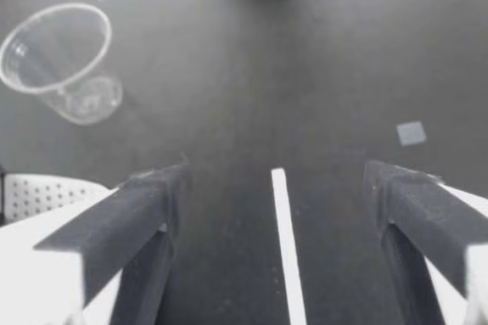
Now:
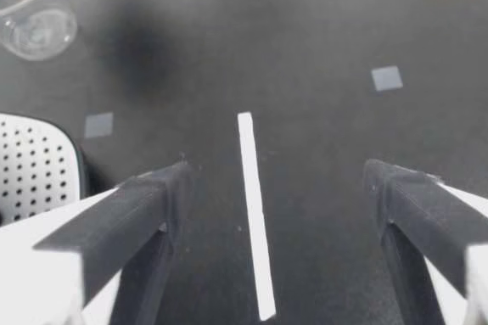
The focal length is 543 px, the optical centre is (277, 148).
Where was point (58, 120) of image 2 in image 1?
[105, 178]
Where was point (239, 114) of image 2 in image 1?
[273, 170]
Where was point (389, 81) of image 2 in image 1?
[414, 135]
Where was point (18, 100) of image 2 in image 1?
[69, 161]
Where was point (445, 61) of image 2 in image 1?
[467, 114]
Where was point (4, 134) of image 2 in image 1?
[60, 195]
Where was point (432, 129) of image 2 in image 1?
[456, 180]
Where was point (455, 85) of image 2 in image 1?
[477, 137]
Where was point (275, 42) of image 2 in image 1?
[304, 100]
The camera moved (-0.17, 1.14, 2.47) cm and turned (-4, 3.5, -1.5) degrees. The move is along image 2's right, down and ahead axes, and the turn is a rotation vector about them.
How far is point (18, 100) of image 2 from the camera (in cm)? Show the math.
Match in image 1: (69, 161)
Lens distortion: small
Without the rotation = (69, 161) rotated by (4, -3.5, 1.5) degrees = (30, 117)
Disparity in y = 117 - 100 = 17 px
Pixels from centre = 117 - 148 = -31 px
Depth = (focal length × move down - pixels from centre × move ahead) / disparity = (543 × 1.14 - (-31) × 2.47) / 17 = (619.02 - (-76.57)) / 17 = 695.59 / 17 = 40.9 cm
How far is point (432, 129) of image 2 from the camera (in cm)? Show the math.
Match in image 1: (456, 180)
Lens distortion: small
Without the rotation = (456, 180) rotated by (4, -3.5, 1.5) degrees = (419, 146)
Disparity in y = 146 - 129 = 17 px
Pixels from centre = 146 - 148 = -2 px
Depth = (focal length × move down - pixels from centre × move ahead) / disparity = (543 × 1.14 - (-2) × 2.47) / 17 = (619.02 - (-4.94)) / 17 = 623.96 / 17 = 36.7 cm
